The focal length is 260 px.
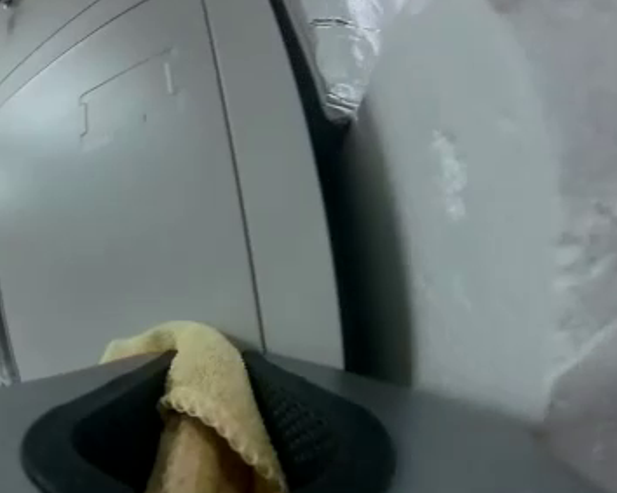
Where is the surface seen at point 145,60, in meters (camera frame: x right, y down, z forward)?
(-0.076, -0.097, 0.097)

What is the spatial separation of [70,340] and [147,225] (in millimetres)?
94

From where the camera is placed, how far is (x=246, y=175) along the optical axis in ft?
0.332

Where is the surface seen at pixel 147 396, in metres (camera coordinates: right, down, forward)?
(-0.052, 0.055, 0.074)

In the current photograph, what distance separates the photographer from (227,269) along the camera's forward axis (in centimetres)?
10.4

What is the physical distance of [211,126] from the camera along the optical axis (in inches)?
3.93

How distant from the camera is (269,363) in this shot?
4.04 inches

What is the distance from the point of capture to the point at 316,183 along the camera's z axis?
10.1 cm

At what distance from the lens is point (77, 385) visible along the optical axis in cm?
5.3

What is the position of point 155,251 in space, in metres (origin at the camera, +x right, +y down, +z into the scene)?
(-0.067, 0.003, 0.104)

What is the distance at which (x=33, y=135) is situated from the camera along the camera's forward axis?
0.101 meters

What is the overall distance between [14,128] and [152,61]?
13.5 cm

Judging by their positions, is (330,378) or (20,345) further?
(20,345)

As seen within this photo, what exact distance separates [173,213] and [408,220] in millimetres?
101

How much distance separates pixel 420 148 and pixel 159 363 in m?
0.132

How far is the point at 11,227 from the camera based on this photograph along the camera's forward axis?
10.6cm

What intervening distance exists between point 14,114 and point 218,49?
0.175 m

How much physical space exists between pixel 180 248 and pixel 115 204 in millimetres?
43

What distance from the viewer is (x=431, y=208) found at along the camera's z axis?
101 millimetres
